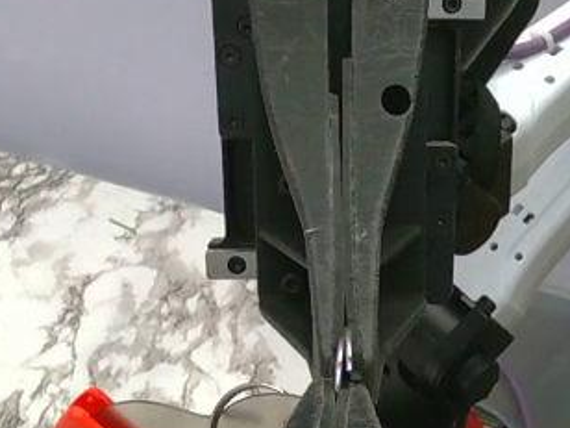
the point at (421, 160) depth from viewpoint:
21.3 cm
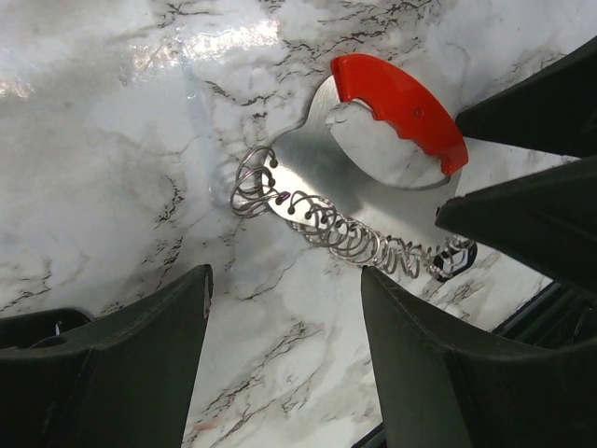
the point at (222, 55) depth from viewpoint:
14.5 cm
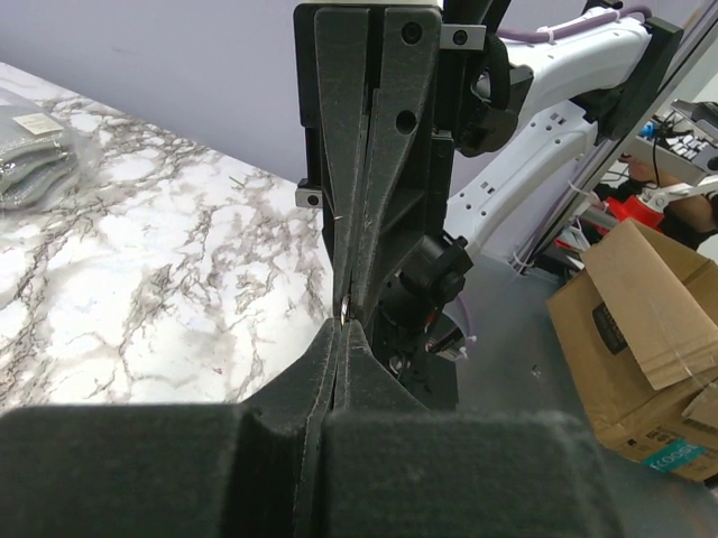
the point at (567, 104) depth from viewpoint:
47.2 cm
